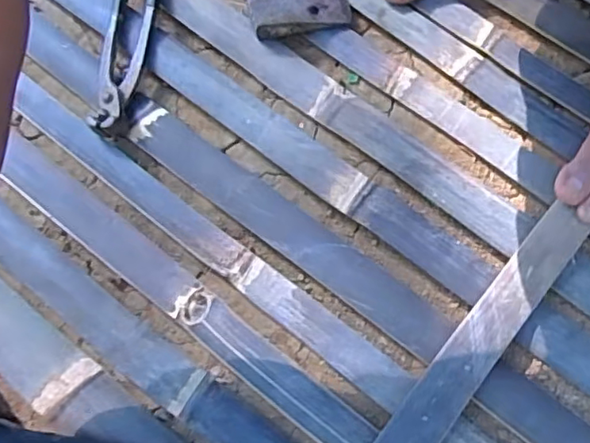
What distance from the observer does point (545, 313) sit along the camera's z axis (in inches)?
16.74

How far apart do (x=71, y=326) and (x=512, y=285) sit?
353 mm

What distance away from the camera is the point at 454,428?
410 millimetres

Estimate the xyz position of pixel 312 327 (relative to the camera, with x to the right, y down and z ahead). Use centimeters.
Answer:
(1.6, 8.2, 45.0)

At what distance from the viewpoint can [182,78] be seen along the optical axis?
1.719ft

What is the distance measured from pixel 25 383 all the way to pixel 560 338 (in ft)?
1.334

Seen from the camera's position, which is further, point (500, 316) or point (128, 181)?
point (128, 181)

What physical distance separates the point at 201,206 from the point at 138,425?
177 mm

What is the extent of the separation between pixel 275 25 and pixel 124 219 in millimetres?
212

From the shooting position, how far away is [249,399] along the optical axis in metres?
0.457

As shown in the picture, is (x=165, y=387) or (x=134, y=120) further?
(x=134, y=120)

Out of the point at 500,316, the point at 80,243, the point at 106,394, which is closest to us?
the point at 500,316

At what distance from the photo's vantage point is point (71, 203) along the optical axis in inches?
20.11

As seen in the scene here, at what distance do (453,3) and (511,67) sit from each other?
0.085 metres

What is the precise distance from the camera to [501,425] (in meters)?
0.418

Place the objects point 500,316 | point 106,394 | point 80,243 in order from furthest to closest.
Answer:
point 80,243
point 106,394
point 500,316

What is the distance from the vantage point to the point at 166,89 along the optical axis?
540 mm

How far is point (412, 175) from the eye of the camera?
47.0cm

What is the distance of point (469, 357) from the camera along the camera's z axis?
41.2cm

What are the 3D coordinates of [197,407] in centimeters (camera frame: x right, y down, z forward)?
(-6.9, 13.8, 44.3)

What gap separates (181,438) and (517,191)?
33.4 cm

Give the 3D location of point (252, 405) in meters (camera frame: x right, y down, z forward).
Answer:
(-0.030, 0.142, 0.455)
